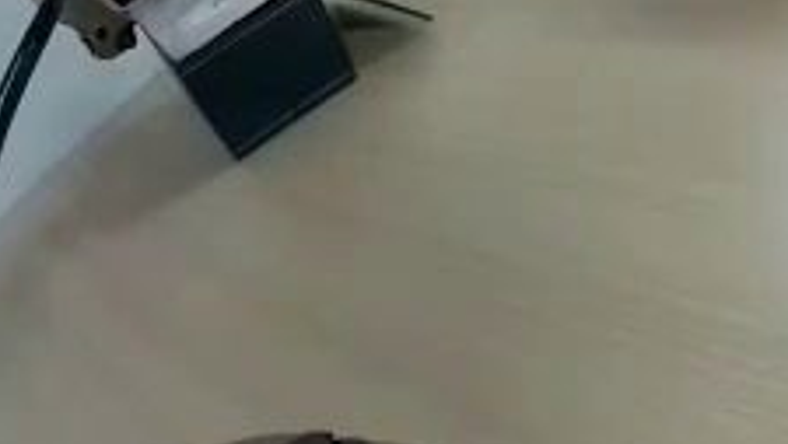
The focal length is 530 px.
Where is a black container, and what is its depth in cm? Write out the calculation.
Pixel: (278, 61)
Edges: (198, 101), (328, 12)
Span in the image = √((328 − 198)² + (101 − 12)²) = 158 px
Actual span ≈ 11.9 cm
Depth = focal length × actual span / span in the image = 530 × 11.9 / 158 = 39.9 cm
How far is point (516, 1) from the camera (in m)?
0.43
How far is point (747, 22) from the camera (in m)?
0.29
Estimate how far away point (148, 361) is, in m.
0.29
